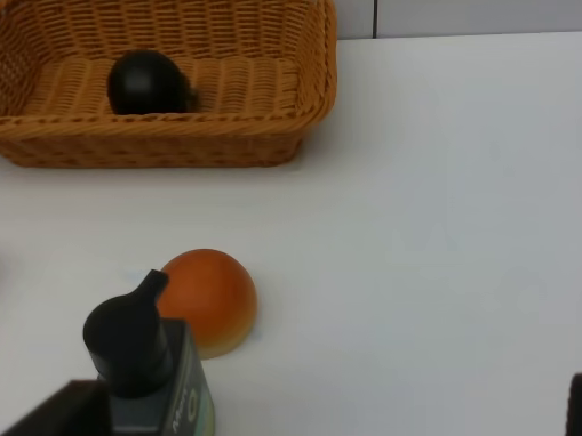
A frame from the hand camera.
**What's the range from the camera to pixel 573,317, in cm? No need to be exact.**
44 cm

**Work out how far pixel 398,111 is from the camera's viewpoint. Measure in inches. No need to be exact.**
23 in

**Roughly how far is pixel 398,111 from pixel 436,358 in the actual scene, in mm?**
246 mm

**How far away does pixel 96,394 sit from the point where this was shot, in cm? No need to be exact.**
11 cm

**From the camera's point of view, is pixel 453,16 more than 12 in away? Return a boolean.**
true

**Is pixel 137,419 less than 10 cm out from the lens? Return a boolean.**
false

